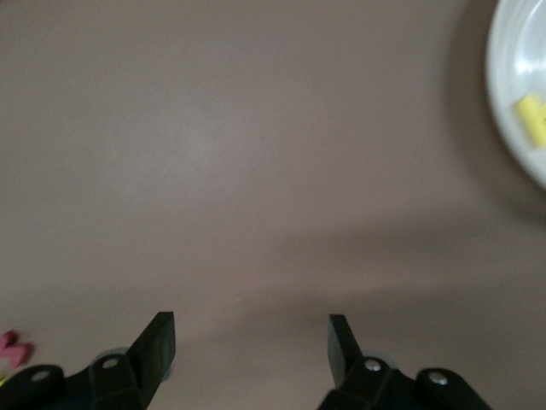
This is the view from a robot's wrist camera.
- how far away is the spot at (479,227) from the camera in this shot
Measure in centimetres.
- 22.2 centimetres
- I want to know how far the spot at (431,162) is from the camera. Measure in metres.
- 0.223 metres
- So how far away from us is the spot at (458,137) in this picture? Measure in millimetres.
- 219 millimetres
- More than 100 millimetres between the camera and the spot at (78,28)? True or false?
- True
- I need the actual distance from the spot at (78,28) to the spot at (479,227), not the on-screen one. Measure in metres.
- 0.325 metres
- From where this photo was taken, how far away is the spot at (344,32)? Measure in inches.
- 8.9 inches
